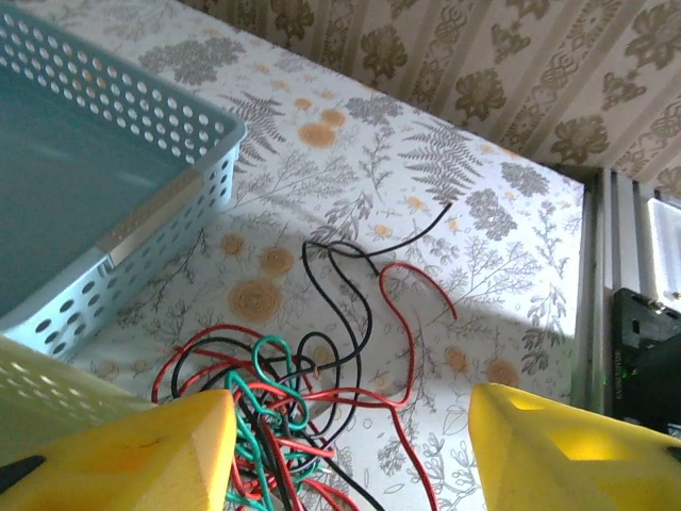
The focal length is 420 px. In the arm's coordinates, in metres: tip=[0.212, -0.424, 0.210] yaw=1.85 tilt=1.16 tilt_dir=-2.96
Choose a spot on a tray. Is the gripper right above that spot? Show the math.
Tray: at (117, 167)
Spot straight below the gripper: (296, 500)
Gap right in the picture: about -0.169 m
Gap up in the picture: about 0.256 m
Picture right, in the arm's axes = (cos(yaw), sin(yaw)) = (cos(1.85), sin(1.85)) = (-0.276, 0.961)
Picture up, in the arm's axes = (-sin(yaw), cos(yaw)) = (-0.961, -0.276)
Move = gap right * picture right + gap up * picture up = -0.169 * (-0.276, 0.961) + 0.256 * (-0.961, -0.276) = (-0.199, -0.233) m
New position = tip + move = (0.212, -0.424) + (-0.199, -0.233) = (0.013, -0.657) m
Length of the move = sqrt((-0.199)^2 + (-0.233)^2) = 0.306 m
Lined up (within 0.02 m)? 0.306 >= 0.02, so no
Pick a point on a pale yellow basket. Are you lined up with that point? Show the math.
Pale yellow basket: at (50, 399)
Spot straight below the gripper: (296, 500)
Gap right in the picture: about -0.128 m
Gap up in the picture: about 0.047 m
Picture right, in the arm's axes = (cos(yaw), sin(yaw)) = (cos(1.85), sin(1.85)) = (-0.276, 0.961)
Picture up, in the arm's axes = (-sin(yaw), cos(yaw)) = (-0.961, -0.276)
Move = gap right * picture right + gap up * picture up = -0.128 * (-0.276, 0.961) + 0.047 * (-0.961, -0.276) = (-0.010, -0.136) m
New position = tip + move = (0.212, -0.424) + (-0.010, -0.136) = (0.202, -0.560) m
Length of the move = sqrt((-0.010)^2 + (-0.136)^2) = 0.136 m
Lined up (within 0.02 m)? 0.136 >= 0.02, so no
